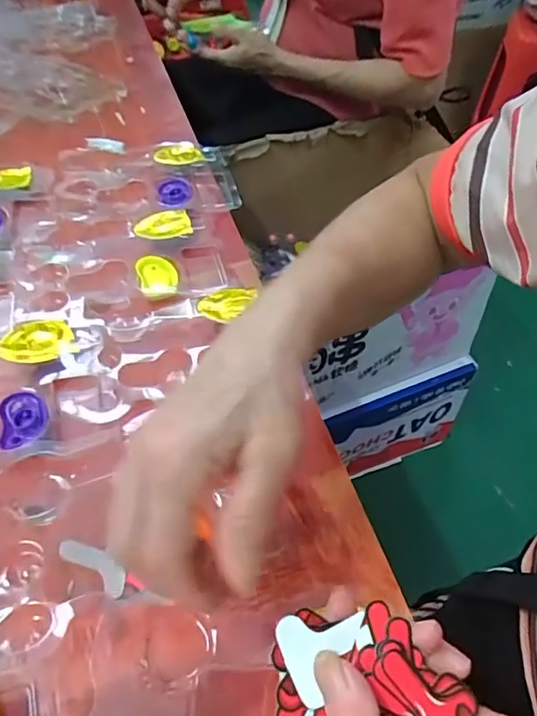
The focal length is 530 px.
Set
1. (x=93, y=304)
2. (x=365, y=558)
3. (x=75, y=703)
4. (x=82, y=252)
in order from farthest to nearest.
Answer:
(x=82, y=252)
(x=93, y=304)
(x=365, y=558)
(x=75, y=703)

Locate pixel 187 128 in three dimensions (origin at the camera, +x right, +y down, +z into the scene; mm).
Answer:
(-104, -299, 720)

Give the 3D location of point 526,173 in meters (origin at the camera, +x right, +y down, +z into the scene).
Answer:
(0.133, -0.094, 0.268)

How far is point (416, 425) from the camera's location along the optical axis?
1.05 m

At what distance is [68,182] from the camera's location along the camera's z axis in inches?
22.55

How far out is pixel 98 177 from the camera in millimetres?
595

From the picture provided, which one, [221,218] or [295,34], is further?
[295,34]

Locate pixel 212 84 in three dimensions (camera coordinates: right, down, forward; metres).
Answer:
(-0.092, -0.460, 0.932)

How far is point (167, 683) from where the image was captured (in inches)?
10.46

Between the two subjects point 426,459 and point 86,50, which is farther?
point 426,459

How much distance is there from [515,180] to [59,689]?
1.172 feet

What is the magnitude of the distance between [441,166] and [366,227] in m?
0.06

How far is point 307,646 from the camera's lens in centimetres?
21.1

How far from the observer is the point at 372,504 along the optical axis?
1088mm

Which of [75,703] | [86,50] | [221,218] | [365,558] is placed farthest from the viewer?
[86,50]

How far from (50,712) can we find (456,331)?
811mm

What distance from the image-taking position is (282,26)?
3.034 ft

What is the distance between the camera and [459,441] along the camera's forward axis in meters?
1.14

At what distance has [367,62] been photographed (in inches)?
33.73

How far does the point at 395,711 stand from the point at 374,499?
0.92m

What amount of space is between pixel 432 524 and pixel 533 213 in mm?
919

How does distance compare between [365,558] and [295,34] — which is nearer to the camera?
[365,558]

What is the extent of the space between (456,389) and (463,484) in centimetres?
23.4
